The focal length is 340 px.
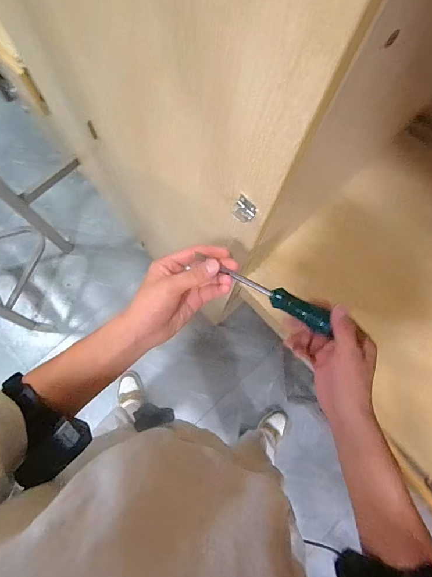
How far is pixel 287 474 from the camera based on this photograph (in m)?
1.239

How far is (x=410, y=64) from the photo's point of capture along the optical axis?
2.354ft

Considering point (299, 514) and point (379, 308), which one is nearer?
point (379, 308)

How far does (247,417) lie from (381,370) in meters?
0.727

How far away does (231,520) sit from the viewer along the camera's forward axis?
0.292m

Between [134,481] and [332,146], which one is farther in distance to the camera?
[332,146]

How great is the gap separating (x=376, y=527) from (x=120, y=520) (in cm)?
26.9

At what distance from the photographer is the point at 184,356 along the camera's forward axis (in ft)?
4.454

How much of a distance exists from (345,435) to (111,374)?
0.850 ft

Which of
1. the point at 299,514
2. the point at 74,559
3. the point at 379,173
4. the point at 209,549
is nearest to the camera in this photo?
the point at 74,559

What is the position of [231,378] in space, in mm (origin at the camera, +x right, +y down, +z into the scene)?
(58, 348, 1338)

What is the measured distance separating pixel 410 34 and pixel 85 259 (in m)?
1.246

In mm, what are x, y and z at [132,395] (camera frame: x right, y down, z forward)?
(-313, 396, 1273)

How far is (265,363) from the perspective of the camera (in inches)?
52.76

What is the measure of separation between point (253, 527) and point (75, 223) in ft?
4.475

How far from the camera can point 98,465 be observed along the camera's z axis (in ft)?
0.988

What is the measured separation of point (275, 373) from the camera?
1.330 metres

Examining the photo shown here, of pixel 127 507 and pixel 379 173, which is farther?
pixel 379 173

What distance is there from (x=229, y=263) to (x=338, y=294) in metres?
0.419

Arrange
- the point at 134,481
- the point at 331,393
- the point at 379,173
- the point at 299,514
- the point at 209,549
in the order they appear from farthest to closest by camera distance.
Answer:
1. the point at 299,514
2. the point at 379,173
3. the point at 331,393
4. the point at 134,481
5. the point at 209,549

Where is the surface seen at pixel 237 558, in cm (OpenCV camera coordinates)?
(1.5, 18.9, 24.6)

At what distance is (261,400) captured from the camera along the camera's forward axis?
1.313 metres

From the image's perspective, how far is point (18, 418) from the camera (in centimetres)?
31.2
